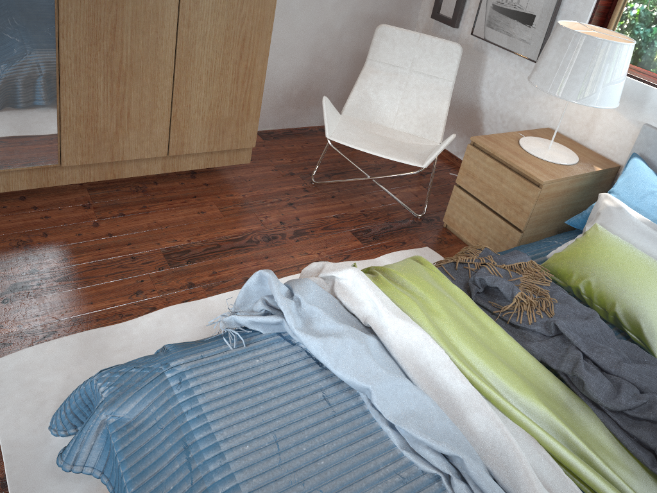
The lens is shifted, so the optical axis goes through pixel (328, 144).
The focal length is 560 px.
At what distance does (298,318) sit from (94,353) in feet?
2.31

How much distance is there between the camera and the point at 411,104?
3.18 meters

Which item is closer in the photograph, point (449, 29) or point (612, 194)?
point (612, 194)

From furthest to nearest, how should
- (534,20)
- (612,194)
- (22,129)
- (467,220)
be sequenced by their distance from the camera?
1. (534,20)
2. (467,220)
3. (612,194)
4. (22,129)

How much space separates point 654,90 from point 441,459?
2010 mm

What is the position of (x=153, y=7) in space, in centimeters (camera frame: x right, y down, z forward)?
(-68, -54, 219)

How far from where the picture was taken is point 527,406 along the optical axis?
1429 millimetres

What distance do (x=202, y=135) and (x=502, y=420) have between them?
1717 mm

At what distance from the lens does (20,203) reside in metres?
2.39

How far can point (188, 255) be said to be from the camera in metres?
2.29

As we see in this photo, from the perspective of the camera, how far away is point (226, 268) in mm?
2261

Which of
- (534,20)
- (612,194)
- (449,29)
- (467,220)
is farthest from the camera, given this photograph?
(449,29)

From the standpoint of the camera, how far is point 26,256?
6.91ft

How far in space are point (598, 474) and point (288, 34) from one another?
102 inches

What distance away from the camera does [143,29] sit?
86.8 inches

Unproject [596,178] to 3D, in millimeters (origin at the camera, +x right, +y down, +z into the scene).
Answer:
(1243, 154, 2597)

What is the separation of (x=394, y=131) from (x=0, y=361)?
2.13 metres

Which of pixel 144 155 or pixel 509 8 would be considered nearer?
pixel 144 155

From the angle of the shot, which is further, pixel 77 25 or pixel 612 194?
pixel 612 194

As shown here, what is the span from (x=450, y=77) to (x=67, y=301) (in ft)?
7.16

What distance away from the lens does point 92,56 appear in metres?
2.15

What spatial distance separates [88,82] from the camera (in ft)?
7.17

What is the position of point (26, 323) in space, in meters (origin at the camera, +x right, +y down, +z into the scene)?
(-0.99, 0.58, 1.83)
